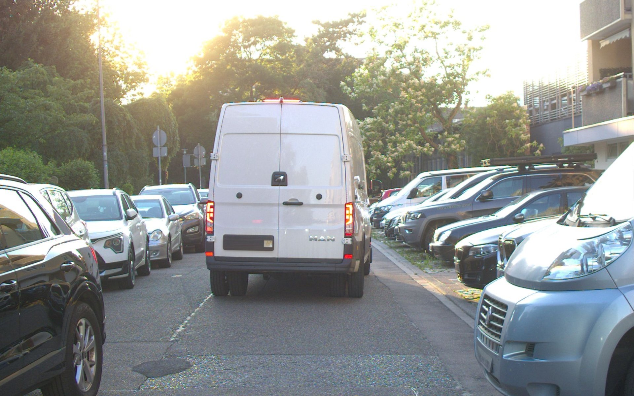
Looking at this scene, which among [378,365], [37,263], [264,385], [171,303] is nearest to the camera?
[37,263]

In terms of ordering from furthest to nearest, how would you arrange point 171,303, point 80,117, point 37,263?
point 80,117
point 171,303
point 37,263

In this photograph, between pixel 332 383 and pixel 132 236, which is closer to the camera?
pixel 332 383

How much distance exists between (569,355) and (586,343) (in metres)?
0.12

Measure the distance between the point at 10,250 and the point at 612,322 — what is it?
348 centimetres

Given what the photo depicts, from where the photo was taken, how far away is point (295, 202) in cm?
1415

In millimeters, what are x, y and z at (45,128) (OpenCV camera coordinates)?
(-11144, -2674, 46831)

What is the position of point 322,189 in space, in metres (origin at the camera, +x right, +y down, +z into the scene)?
(0.09, -0.06, 14.20)

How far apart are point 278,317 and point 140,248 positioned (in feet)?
15.0

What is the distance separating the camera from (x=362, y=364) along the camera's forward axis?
31.6ft

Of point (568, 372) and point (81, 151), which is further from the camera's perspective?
point (81, 151)

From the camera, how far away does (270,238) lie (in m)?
14.2

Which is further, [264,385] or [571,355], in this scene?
[264,385]

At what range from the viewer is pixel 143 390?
8668mm

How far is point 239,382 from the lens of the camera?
8.95 metres

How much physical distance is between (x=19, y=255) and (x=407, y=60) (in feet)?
201

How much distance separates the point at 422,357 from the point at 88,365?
356cm

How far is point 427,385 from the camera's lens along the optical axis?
28.9ft

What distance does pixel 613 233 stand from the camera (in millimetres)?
6717

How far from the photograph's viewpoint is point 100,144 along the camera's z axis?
47.7 meters

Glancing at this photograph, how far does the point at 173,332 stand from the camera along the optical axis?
467 inches

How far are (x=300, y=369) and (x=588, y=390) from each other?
3.70 m

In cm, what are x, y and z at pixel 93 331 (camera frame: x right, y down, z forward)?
(-151, 93, 773)
